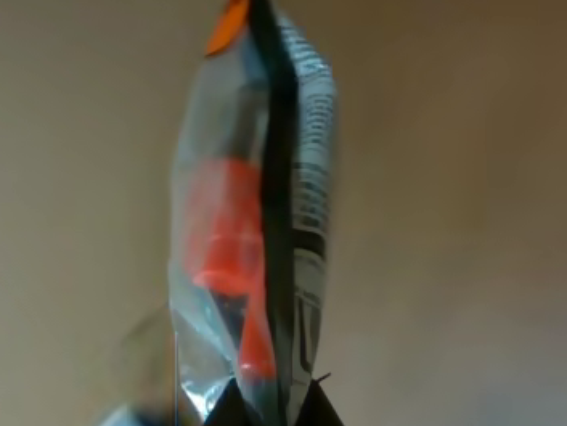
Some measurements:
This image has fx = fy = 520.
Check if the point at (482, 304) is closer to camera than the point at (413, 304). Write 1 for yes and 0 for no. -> 1
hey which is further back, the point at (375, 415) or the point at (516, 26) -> the point at (375, 415)
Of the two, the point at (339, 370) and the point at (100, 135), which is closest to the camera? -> the point at (339, 370)
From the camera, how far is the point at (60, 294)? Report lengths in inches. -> 22.4 inches
